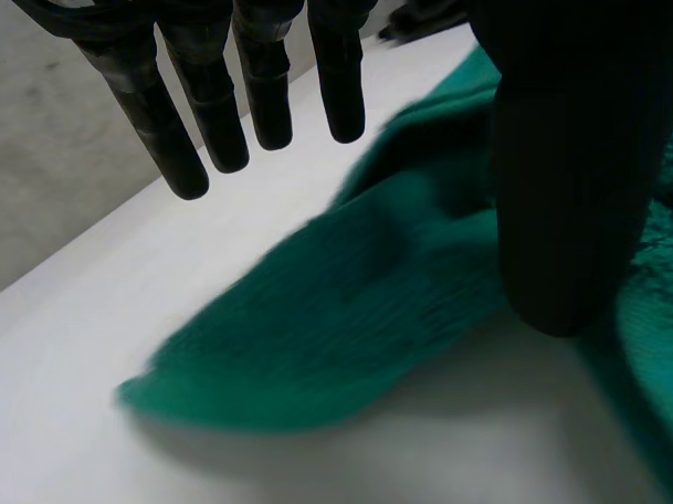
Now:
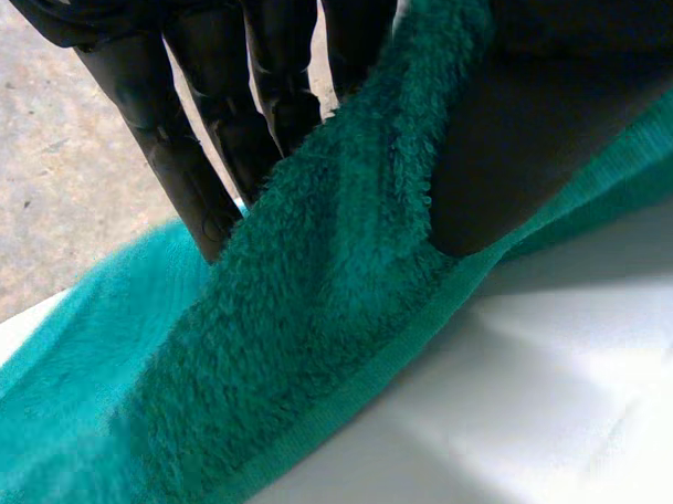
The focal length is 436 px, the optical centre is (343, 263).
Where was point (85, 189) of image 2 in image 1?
out of view
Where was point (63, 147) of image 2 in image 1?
out of view
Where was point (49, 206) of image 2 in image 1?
out of view
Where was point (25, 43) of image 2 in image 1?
out of view
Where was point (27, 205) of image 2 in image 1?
out of view
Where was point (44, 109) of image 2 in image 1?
out of view
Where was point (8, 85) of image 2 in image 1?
out of view
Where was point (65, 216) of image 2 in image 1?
out of view
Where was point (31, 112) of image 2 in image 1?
out of view
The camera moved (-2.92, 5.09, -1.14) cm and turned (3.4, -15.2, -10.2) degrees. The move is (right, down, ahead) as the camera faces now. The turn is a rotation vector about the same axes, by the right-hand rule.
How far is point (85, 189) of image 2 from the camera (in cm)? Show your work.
Match in image 1: out of view, so can't triangulate
Estimated depth ~ 49.4 cm
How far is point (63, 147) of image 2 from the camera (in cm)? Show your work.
Match in image 1: out of view, so can't triangulate
Estimated depth ~ 47.8 cm
